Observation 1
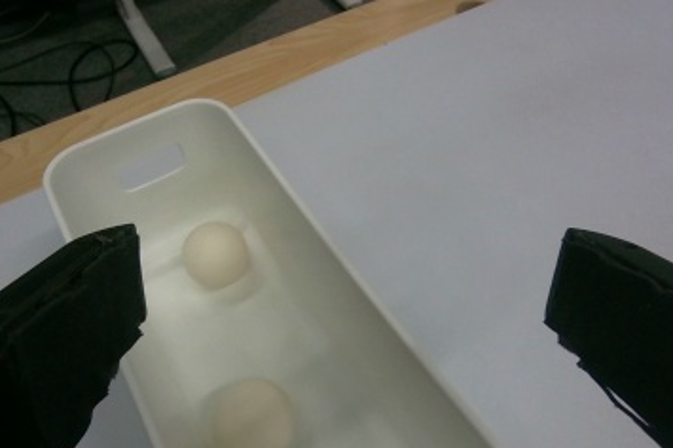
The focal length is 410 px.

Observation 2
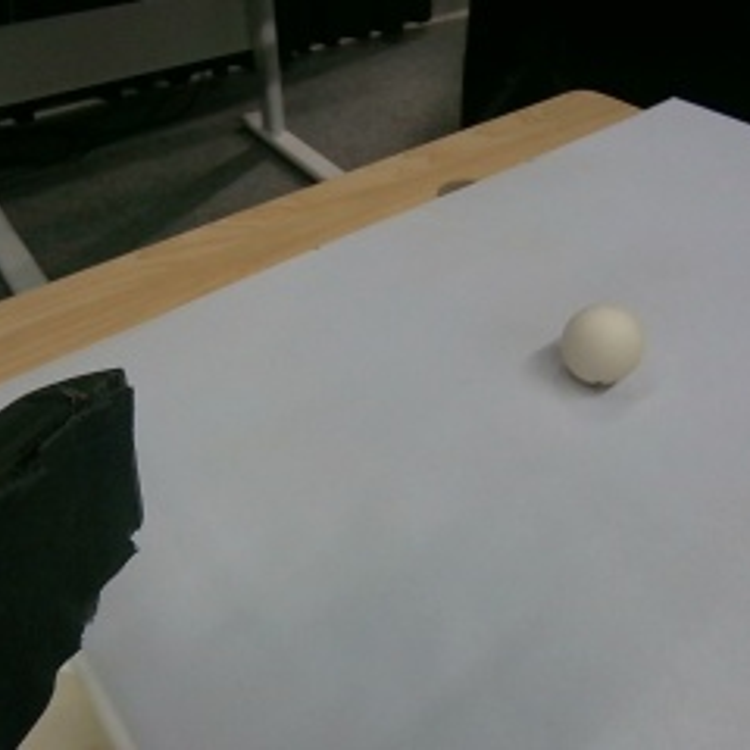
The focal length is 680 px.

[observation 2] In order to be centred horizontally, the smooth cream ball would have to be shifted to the left.
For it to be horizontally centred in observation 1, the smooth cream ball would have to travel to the right.
